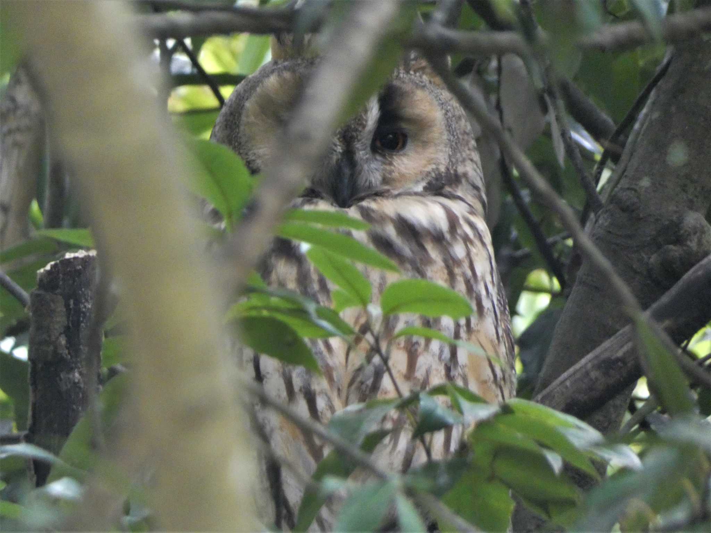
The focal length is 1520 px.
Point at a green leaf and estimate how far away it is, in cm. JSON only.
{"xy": [335, 244], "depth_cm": 50.8}
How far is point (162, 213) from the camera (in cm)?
39.3
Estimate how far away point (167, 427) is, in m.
0.396
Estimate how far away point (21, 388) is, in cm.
74.6
